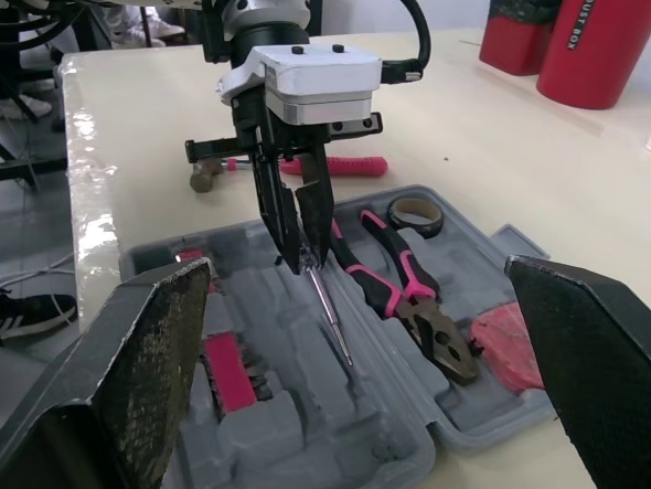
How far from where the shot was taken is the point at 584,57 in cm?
55.6

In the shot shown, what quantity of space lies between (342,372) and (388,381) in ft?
0.079

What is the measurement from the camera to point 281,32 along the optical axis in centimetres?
22.9

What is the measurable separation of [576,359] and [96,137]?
1.561 feet

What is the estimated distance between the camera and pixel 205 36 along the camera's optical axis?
0.235 meters

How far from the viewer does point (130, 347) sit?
0.061 m

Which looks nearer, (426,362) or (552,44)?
(426,362)

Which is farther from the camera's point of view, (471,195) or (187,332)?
(471,195)

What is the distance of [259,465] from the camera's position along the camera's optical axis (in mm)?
194

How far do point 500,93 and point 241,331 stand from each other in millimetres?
553

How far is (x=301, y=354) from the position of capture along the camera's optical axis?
0.752ft

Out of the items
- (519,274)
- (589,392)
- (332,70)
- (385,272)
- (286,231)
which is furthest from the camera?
(385,272)

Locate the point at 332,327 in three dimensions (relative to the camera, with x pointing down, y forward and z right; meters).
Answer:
(0.047, 0.244, 0.004)

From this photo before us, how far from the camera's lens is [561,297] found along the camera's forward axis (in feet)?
0.264

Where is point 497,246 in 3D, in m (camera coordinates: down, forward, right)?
(0.002, 0.305, 0.121)

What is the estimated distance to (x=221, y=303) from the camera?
250 millimetres

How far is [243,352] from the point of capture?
230mm

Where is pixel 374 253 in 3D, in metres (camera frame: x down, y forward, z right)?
(0.006, 0.307, 0.035)

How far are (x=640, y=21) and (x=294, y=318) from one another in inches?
22.99

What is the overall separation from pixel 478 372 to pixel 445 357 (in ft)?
0.060

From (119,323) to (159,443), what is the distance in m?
0.022

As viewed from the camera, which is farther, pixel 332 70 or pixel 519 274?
pixel 332 70

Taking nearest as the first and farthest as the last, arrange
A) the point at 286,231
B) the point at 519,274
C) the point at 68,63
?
the point at 519,274
the point at 286,231
the point at 68,63
